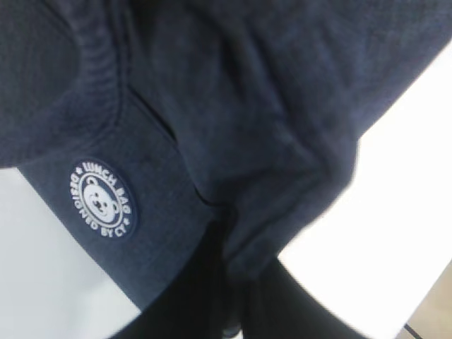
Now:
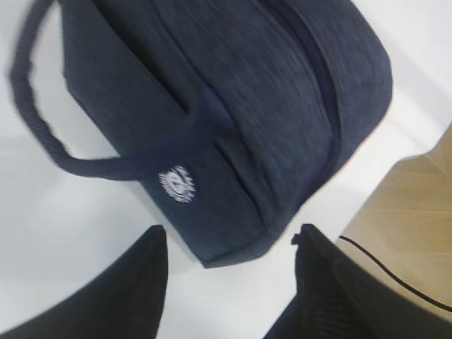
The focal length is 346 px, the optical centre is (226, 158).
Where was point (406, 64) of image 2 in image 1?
out of view
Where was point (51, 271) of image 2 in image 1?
out of view
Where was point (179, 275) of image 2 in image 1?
out of view
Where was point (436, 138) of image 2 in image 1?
out of view
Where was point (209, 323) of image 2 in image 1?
out of view
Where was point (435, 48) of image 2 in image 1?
out of view
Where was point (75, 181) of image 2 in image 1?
out of view
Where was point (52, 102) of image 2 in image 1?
out of view
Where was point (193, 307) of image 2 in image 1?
out of view
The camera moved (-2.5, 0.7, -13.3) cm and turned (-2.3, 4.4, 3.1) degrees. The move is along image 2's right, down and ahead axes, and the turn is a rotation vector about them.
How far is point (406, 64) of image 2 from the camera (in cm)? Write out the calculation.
In image 1: out of view, so can't triangulate
Estimated depth ~ 45.5 cm
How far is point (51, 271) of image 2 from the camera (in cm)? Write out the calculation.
In image 1: out of view, so can't triangulate
Estimated depth ~ 28.7 cm
